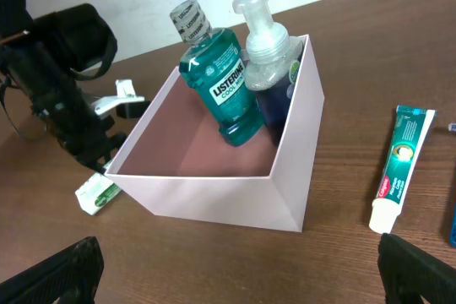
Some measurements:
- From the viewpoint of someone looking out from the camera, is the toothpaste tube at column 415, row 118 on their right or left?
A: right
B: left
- A: right
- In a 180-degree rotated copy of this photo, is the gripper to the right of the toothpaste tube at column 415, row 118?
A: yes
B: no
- A: yes
